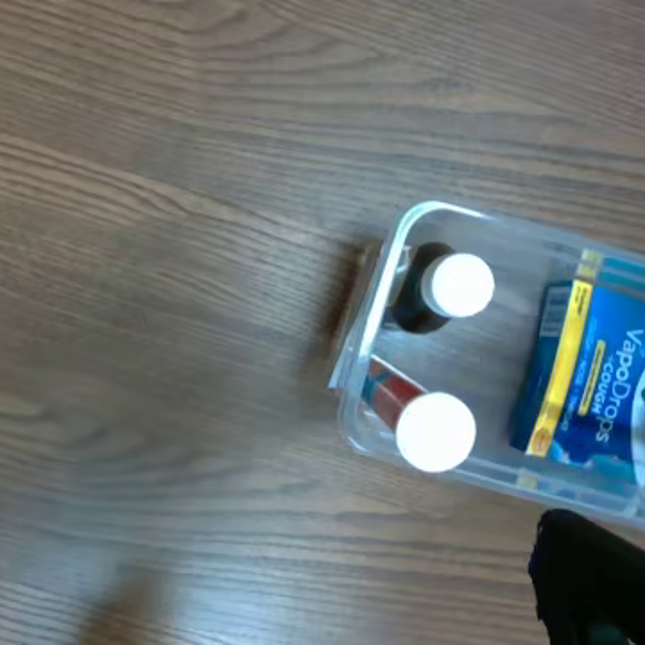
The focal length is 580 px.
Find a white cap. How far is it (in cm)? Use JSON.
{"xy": [436, 430], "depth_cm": 24.7}
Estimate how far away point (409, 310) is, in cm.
30.9
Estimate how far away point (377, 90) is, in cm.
37.7
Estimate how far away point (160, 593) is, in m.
0.391
